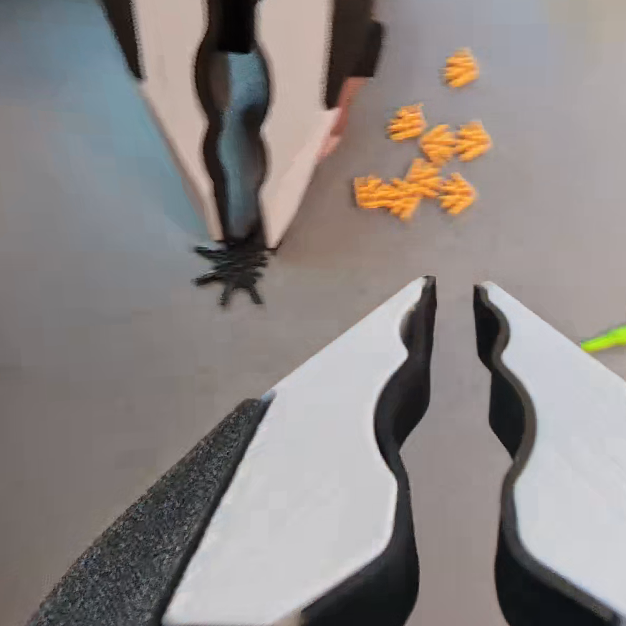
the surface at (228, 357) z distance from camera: 26.2 cm
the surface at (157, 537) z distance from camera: 7.9 cm
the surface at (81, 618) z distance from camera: 7.0 cm
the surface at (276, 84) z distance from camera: 22.7 cm
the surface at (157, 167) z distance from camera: 29.2 cm
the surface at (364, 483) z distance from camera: 8.0 cm
